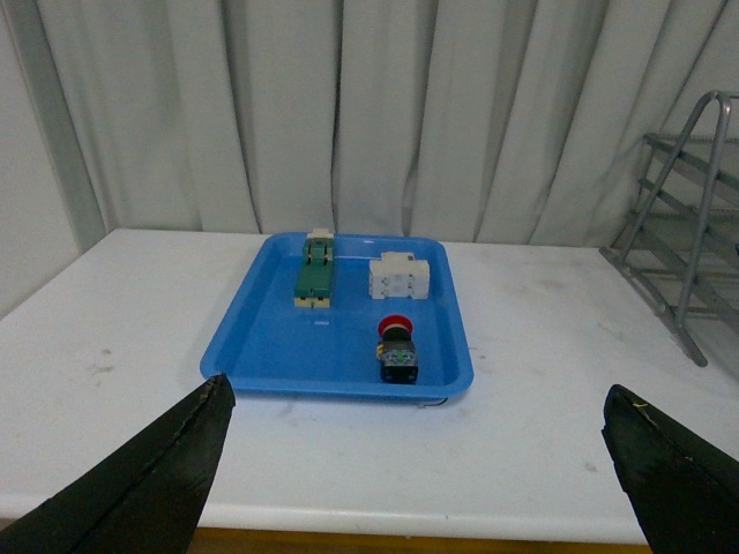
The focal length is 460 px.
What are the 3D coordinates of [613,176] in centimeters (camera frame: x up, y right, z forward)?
(15.7, 35.6, 66.7)

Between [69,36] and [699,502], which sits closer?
[699,502]

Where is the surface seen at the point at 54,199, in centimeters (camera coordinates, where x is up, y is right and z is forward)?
(11.7, -43.5, 63.1)

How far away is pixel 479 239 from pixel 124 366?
0.532m

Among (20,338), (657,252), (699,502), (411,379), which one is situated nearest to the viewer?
(699,502)

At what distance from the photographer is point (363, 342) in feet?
1.715

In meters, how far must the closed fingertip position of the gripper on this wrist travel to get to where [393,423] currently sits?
0.343

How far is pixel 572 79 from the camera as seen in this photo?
0.603 meters

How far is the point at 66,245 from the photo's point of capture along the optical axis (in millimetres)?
660

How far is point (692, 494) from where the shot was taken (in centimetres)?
7.5

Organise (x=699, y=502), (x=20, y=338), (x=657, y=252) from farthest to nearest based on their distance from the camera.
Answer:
(x=657, y=252) > (x=20, y=338) > (x=699, y=502)

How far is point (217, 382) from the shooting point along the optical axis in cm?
9.3

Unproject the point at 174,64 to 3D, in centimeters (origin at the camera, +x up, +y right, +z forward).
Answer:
(28.9, -25.5, 60.1)

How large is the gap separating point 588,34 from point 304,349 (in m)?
0.524

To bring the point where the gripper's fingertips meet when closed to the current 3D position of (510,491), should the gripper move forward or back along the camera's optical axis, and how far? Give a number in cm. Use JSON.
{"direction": "forward", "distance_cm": 26.8}

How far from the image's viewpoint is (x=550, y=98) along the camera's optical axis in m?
0.611

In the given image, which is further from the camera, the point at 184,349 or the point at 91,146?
the point at 91,146

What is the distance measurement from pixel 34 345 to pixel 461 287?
51.8 cm

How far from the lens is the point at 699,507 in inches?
2.92

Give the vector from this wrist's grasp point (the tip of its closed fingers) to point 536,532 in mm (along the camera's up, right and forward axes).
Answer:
(-169, 119, 247)

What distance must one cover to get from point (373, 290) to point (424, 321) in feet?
0.257

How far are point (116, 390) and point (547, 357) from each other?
1.493 feet

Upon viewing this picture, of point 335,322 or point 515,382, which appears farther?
point 335,322

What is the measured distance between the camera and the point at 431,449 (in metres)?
0.403

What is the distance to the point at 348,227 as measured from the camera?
0.728 meters

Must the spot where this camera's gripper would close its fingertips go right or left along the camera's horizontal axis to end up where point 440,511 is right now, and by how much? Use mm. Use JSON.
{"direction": "right", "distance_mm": 46}

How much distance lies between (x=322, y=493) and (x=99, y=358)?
0.976 feet
